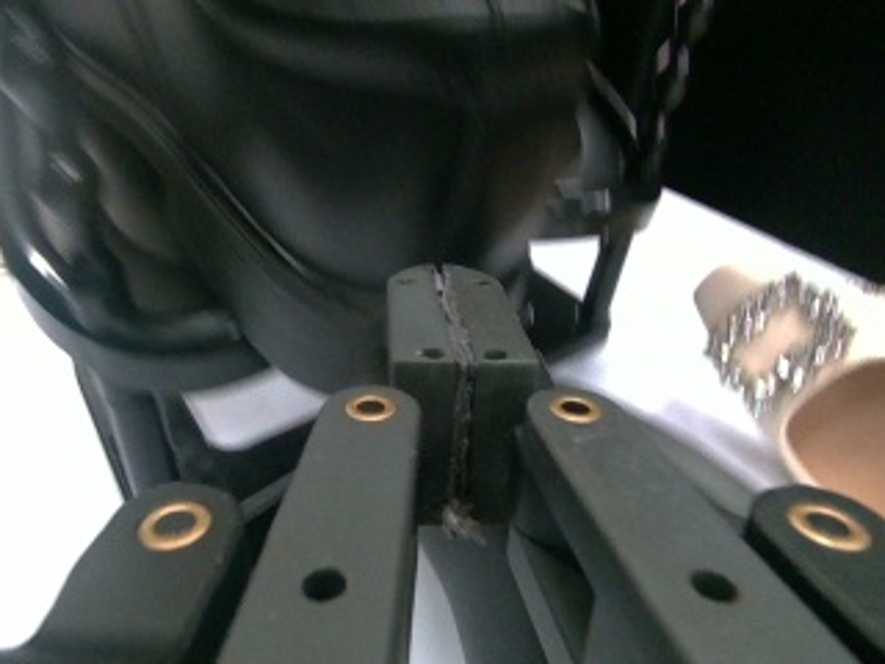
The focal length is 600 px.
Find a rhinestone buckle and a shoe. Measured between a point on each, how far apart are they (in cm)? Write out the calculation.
Rhinestone buckle: at (786, 294), depth ≈ 25.2 cm
Shoe: at (864, 394), depth ≈ 24.8 cm
Gap in the image plane ≈ 5.1 cm
Depth gap = 25.2 - 24.8 = 0.4 cm
Total distance = √(gap in the image plane² + depth gap²) = √(5.1² + 0.4²) = 5.1 cm
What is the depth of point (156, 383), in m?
0.176
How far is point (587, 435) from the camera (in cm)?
7.2
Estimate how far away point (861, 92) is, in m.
0.559
